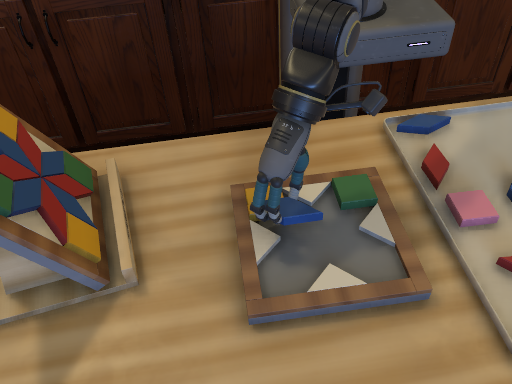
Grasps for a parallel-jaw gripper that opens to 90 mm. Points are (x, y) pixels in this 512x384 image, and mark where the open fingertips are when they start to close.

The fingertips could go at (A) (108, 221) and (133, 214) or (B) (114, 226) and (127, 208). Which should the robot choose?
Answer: A

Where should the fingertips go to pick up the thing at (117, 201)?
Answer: [[108, 221], [134, 214]]

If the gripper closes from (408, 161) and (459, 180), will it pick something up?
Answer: Yes

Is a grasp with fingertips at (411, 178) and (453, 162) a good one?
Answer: No

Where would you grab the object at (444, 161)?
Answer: [[415, 161], [453, 174]]

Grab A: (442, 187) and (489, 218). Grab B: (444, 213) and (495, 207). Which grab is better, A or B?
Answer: B

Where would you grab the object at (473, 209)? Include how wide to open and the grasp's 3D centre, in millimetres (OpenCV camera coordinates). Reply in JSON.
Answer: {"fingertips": [[443, 211], [496, 208]], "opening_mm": 74, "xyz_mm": [296, 25, 656]}

